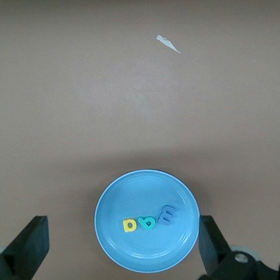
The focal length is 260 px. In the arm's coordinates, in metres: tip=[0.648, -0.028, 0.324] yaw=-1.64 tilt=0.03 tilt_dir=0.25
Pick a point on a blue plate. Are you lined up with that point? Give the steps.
Blue plate: at (145, 192)
Where the gripper would land: (137, 147)
Offset right in the image ≈ 0.014 m
Offset up in the image ≈ -0.086 m
Image right, in the arm's axes = (cos(yaw), sin(yaw)) = (cos(-1.64), sin(-1.64)) = (-0.069, -0.998)
Image up, in the arm's axes = (-sin(yaw), cos(yaw)) = (0.998, -0.069)
Move = offset right × image right + offset up × image up = 0.014 × (-0.069, -0.998) + (-0.086) × (0.998, -0.069) = (-0.087, -0.008) m
Target = tip + move = (0.648, -0.028) + (-0.087, -0.008) = (0.561, -0.036) m
Distance to move = √((-0.087)² + (-0.008)²) = 0.087 m
Lined up (within 0.02 m)? 0.087 ≥ 0.02, so no
